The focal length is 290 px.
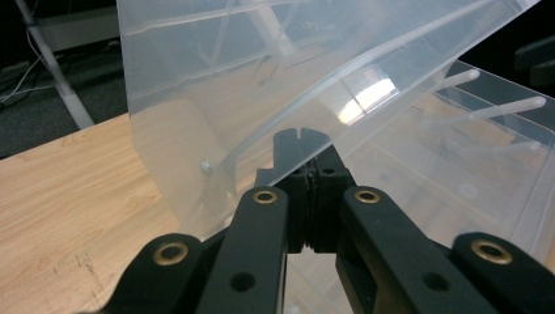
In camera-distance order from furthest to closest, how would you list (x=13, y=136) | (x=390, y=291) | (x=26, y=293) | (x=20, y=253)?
(x=13, y=136), (x=20, y=253), (x=26, y=293), (x=390, y=291)

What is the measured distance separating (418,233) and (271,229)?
3.3 centimetres

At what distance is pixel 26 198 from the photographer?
0.34m

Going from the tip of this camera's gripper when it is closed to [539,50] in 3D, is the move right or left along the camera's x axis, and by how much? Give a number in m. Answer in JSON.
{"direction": "right", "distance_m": 0.275}

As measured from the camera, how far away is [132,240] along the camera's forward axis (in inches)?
12.46

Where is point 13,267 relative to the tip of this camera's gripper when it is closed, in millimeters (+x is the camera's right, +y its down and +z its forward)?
(-278, 110, 175)

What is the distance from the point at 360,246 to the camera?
6.7 cm

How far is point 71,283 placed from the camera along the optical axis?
0.920ft

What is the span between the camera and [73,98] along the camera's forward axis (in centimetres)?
146.7

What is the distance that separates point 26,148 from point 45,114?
0.788ft

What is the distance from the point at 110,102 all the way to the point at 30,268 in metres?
1.45

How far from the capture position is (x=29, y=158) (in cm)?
38.5

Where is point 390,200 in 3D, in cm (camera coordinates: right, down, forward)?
(3.0, 1.2, 7.6)

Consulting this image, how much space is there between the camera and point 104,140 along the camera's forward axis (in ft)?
1.38

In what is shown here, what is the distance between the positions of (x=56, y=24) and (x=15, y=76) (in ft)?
1.75

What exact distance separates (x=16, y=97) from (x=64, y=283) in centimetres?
171.1

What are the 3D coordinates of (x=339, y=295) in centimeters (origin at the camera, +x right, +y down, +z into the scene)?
(6.3, 14.1, 28.8)

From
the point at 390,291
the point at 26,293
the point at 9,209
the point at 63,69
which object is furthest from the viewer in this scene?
the point at 63,69

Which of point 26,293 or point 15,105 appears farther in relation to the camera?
point 15,105

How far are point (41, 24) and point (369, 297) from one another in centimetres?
174.6

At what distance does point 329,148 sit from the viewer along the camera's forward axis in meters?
0.10

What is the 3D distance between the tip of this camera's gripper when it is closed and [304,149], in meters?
0.02

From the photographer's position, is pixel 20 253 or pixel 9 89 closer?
pixel 20 253

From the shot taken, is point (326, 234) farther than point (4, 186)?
No

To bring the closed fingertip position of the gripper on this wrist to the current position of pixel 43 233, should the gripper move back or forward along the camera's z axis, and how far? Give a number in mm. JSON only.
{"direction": "forward", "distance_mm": 202}

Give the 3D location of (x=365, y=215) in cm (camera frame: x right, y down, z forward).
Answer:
(2.2, 1.4, 7.0)

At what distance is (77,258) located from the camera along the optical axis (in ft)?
0.98
